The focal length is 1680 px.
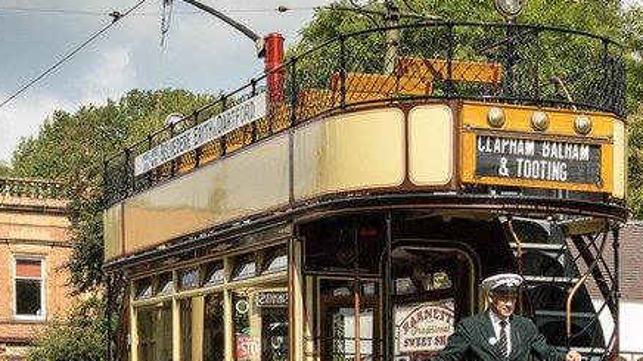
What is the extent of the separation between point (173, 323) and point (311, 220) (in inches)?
130

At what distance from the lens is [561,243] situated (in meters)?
12.3

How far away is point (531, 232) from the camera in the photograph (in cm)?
1225

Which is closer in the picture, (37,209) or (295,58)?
(295,58)

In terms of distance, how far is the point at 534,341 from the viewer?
11.5 meters

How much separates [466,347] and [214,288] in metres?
3.28

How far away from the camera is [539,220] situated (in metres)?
12.1

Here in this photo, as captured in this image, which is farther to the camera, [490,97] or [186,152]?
[186,152]

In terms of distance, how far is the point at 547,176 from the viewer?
11758 millimetres

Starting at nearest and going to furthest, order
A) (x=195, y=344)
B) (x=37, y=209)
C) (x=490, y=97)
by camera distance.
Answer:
(x=490, y=97) → (x=195, y=344) → (x=37, y=209)

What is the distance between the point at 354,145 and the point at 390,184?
41 centimetres

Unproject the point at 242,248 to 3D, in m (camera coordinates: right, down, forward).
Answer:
(-0.63, 0.54, 13.46)

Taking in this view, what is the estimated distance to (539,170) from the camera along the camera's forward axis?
1174 centimetres

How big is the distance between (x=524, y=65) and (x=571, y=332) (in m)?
1.95

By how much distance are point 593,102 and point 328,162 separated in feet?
6.42

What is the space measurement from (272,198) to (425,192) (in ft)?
6.03

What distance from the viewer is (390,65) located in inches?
557

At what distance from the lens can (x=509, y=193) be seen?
11.6 meters

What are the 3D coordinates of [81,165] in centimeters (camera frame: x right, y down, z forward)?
(-711, -45, 4976)

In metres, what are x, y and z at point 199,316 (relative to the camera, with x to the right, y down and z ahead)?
(-1.05, 1.17, 14.44)

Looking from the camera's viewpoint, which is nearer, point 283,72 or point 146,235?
point 283,72

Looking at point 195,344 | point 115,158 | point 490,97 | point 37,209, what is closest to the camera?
point 490,97

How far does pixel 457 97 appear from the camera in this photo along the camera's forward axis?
1162cm
